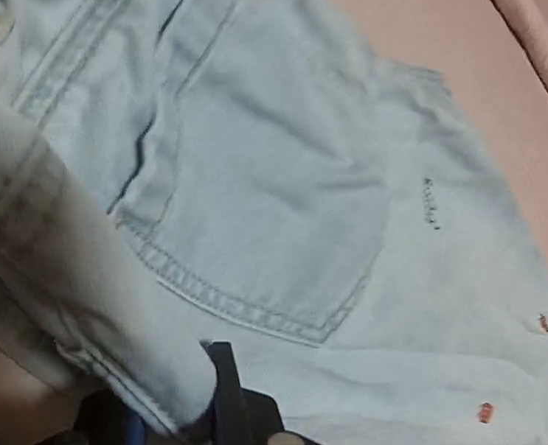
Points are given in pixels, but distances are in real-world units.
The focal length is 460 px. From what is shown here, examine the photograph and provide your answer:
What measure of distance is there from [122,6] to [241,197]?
70mm

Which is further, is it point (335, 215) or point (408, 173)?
point (408, 173)

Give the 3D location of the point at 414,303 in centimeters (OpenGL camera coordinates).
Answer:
(6.3, -3.4, -19.3)

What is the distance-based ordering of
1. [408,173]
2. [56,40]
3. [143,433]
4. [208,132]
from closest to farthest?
[143,433], [56,40], [208,132], [408,173]

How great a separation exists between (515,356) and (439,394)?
104mm

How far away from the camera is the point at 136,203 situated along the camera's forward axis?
117mm

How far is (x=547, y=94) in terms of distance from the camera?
67.7 cm

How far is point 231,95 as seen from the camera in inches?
5.89

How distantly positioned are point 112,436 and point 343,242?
0.12 m

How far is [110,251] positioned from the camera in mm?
76

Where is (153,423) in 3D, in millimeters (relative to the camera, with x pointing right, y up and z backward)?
(-23, -40, -82)

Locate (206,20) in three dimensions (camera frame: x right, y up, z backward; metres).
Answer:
(-0.021, 0.072, -0.151)

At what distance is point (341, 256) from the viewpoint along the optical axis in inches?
6.50

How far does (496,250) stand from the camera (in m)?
0.26

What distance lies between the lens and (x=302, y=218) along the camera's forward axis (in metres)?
0.16

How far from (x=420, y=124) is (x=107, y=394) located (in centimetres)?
19.5

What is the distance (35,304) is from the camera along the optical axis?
0.07m

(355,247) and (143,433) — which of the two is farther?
(355,247)

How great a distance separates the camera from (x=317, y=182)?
0.16 meters

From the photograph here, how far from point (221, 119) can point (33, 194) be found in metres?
0.09

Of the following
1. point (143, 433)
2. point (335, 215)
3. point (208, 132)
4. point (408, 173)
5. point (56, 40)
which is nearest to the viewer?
point (143, 433)

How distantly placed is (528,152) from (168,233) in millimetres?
458
